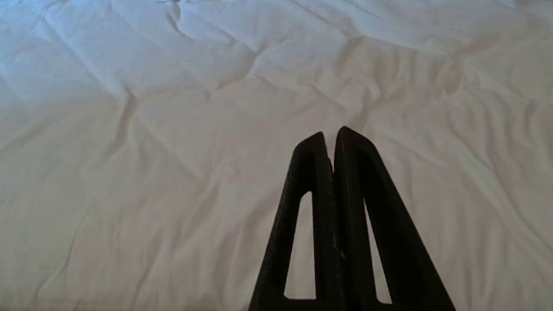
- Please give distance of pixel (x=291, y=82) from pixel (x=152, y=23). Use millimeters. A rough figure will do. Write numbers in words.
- two hundred ninety-nine millimetres
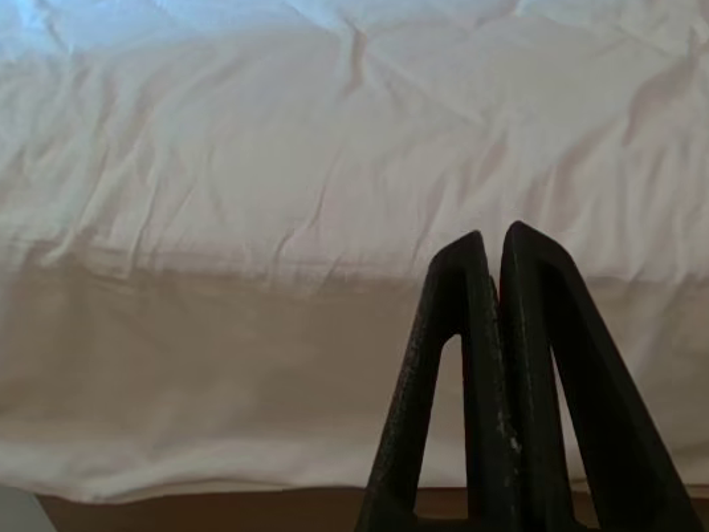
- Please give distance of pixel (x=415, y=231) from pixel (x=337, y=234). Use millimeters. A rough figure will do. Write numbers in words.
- fifty-nine millimetres
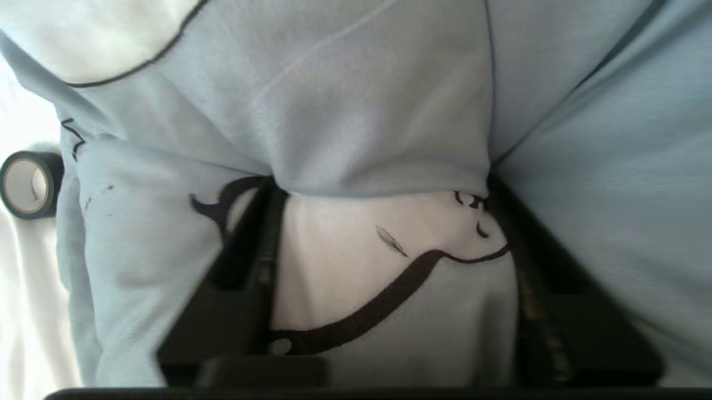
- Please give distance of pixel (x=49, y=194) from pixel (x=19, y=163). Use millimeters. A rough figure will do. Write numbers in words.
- thirty-four millimetres
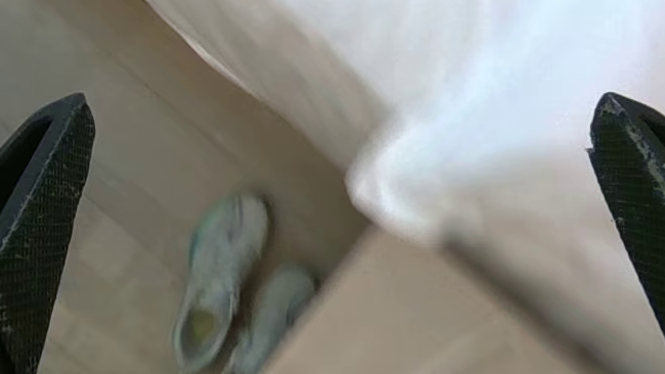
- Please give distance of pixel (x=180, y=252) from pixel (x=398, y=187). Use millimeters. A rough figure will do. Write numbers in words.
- six hundred forty-one millimetres
